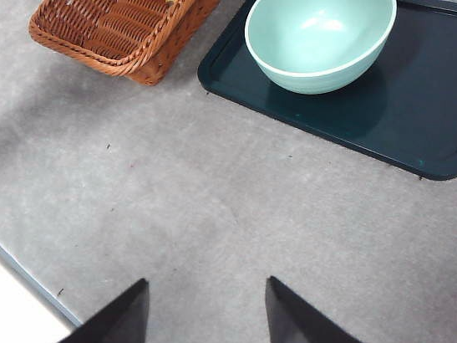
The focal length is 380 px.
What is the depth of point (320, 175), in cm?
32.2
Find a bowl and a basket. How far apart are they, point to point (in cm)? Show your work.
Bowl: pixel (320, 43), depth: about 36.6 cm
Basket: pixel (119, 34), depth: about 46.6 cm
Difference in the image plane: about 22.3 cm
Depth difference = 46.6 - 36.6 = 10.0 cm
Total distance = sqrt(difference in the image plane^2 + depth difference^2) = sqrt(22.3^2 + 10.0^2) = 24.4 cm
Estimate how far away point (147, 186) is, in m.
0.374
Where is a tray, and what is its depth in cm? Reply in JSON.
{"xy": [408, 117], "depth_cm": 31.2}
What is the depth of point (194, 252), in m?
0.330
